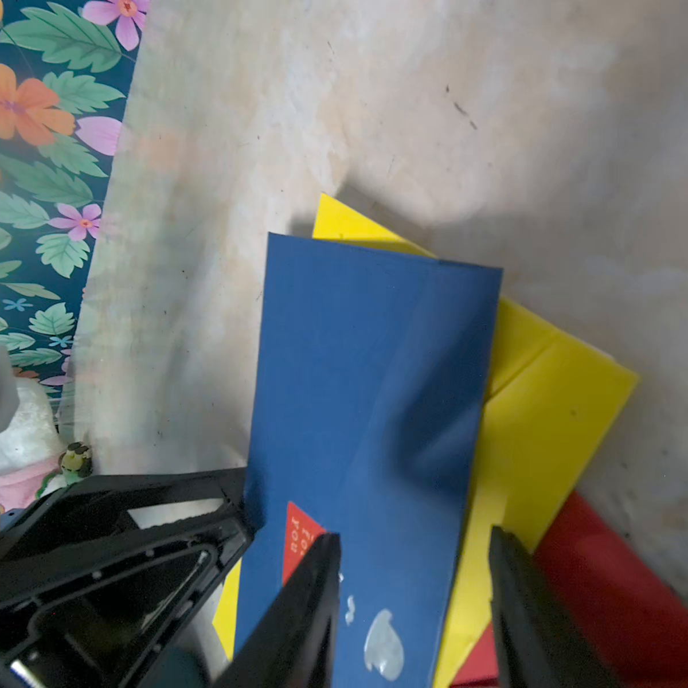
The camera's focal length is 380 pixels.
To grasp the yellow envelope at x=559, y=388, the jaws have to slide right.
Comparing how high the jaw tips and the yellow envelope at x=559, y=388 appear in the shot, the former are lower.
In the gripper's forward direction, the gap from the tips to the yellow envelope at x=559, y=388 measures 0.5 cm.
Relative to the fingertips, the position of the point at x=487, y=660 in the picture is lower.
